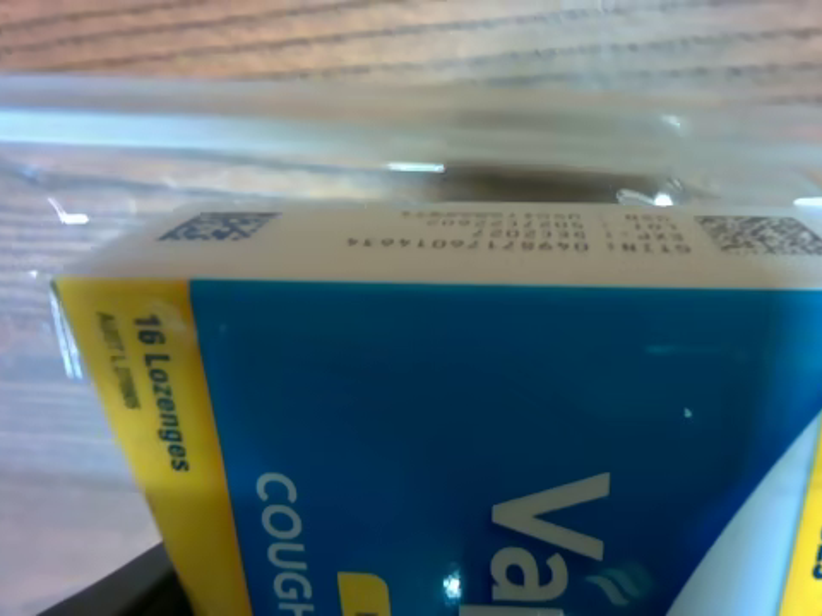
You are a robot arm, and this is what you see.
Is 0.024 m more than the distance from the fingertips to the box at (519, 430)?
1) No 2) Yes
1
